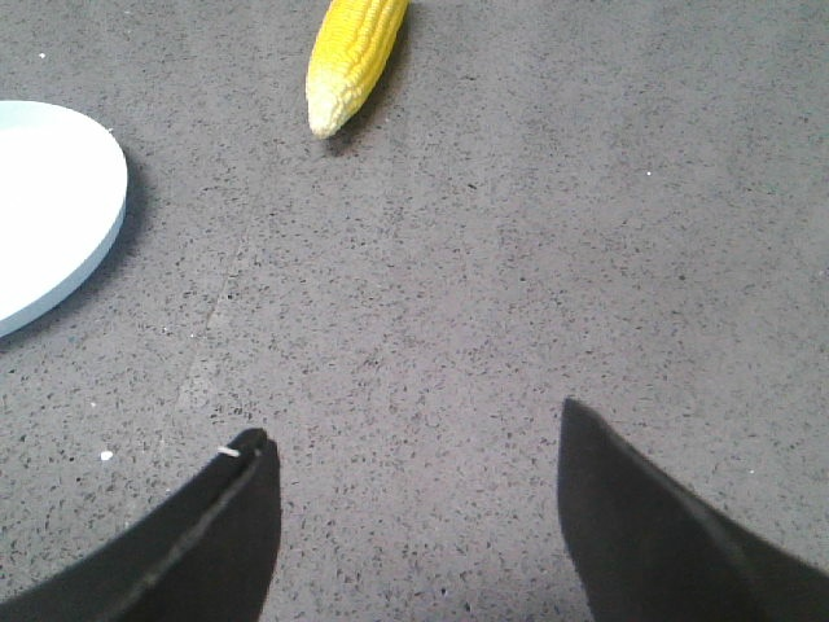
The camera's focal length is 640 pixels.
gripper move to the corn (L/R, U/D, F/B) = 0.038 metres left, 0.085 metres up, 0.336 metres forward
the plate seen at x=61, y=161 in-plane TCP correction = 0.211 metres left, 0.012 metres up
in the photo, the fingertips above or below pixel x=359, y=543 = above
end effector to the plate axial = 0.285 metres
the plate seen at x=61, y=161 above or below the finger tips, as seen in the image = above
